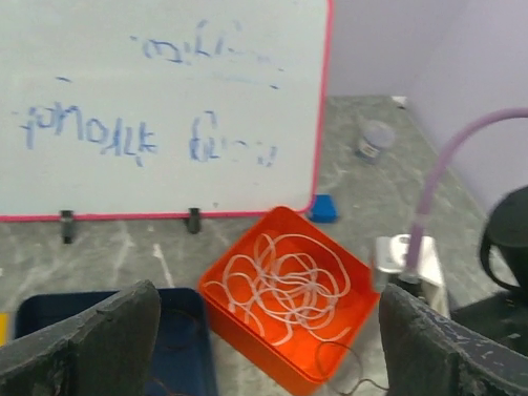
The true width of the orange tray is twenty centimetres.
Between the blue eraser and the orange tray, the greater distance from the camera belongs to the blue eraser.
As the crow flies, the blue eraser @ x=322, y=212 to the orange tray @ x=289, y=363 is twenty-seven centimetres.
